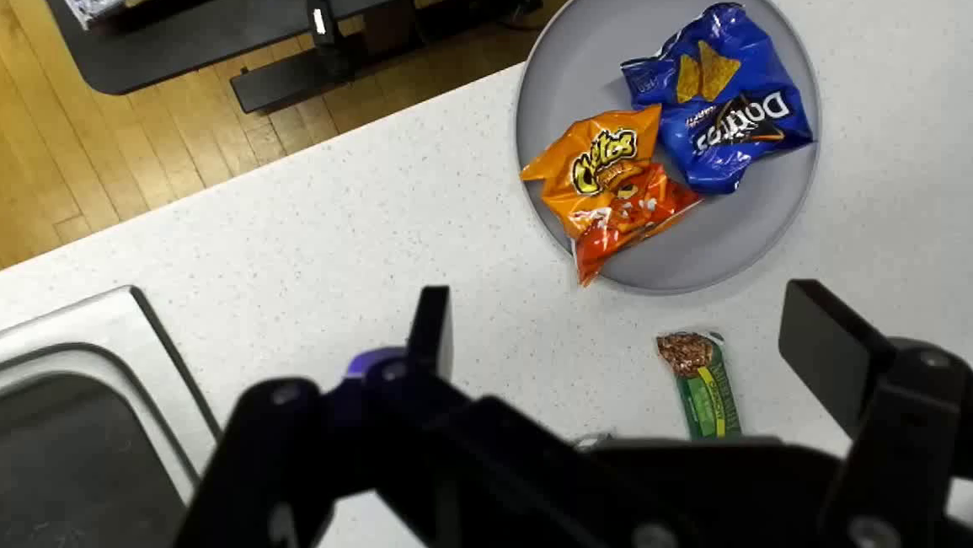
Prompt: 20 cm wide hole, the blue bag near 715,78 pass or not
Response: Yep

